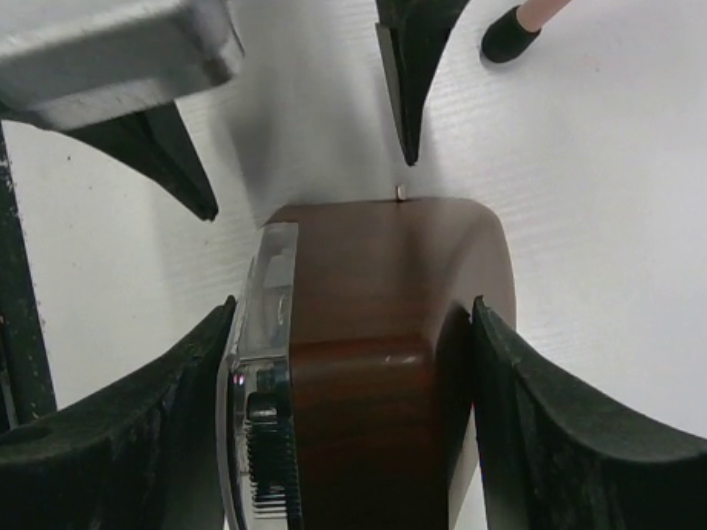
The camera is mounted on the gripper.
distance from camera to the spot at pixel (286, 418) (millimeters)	117
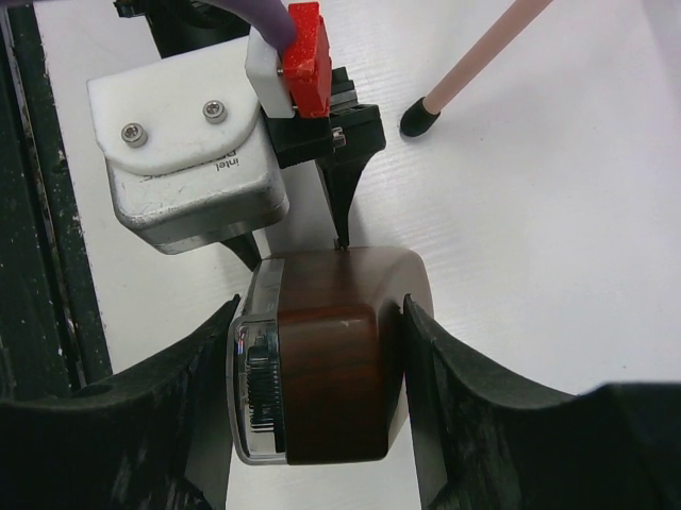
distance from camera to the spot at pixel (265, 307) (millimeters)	127
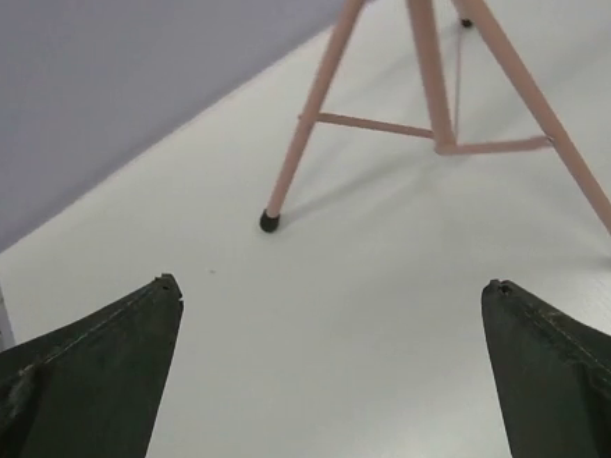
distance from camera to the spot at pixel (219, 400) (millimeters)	512
